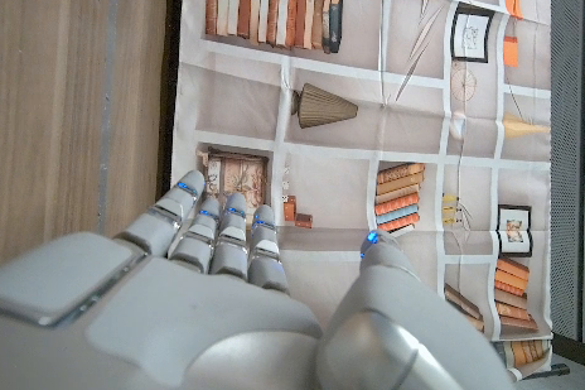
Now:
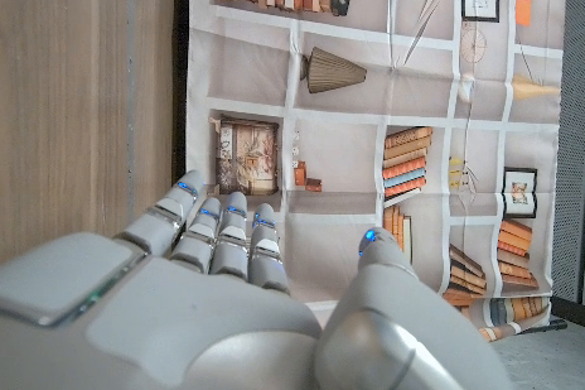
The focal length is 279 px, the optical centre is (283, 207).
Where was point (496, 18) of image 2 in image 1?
[484, 59]
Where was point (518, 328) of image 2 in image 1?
[519, 375]
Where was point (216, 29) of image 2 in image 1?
[206, 64]
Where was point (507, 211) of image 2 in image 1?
[503, 249]
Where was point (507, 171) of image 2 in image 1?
[501, 208]
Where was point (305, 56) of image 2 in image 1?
[296, 91]
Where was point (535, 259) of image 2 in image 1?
[533, 299]
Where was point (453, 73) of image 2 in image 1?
[444, 111]
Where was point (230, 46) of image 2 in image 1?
[220, 80]
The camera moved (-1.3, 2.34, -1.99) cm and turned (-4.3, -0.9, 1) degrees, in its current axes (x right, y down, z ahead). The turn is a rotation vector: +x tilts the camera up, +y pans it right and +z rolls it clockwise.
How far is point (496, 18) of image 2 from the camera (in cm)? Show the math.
Same point in image 1: (484, 59)
Lens distortion: small, but non-square pixels can throw off triangulation
Estimated depth: about 60.7 cm
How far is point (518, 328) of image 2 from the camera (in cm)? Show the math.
Same point in image 1: (519, 375)
Lens distortion: small, but non-square pixels can throw off triangulation
Estimated depth: about 62.4 cm
